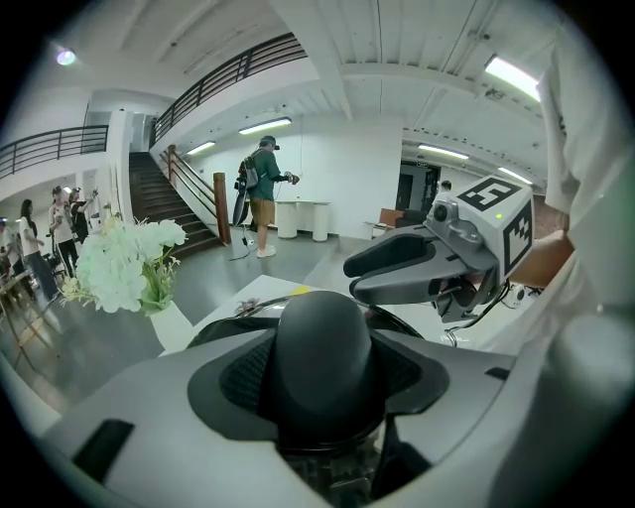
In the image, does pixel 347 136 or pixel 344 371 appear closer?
pixel 344 371

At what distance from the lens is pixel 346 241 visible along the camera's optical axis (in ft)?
10.108

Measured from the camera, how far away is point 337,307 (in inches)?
4.23

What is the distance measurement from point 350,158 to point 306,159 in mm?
915

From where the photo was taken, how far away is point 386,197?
2624mm

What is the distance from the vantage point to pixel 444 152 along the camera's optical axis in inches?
88.15

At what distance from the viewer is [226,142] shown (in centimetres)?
306.5

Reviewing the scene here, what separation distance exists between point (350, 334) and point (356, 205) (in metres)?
3.027

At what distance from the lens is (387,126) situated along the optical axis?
6.982ft

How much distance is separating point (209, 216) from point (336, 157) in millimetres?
3875

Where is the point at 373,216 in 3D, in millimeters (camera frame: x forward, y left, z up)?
(2819, -1052, 790)

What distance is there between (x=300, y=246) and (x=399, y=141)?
2696 mm

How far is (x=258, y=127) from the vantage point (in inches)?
88.32

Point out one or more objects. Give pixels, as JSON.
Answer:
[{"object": "white vase", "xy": [177, 322]}]

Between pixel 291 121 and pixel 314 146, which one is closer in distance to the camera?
pixel 291 121

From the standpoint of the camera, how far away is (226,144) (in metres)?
3.088

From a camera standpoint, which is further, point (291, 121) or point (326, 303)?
point (291, 121)

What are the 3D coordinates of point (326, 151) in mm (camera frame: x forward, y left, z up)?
(2614, -131, 2093)
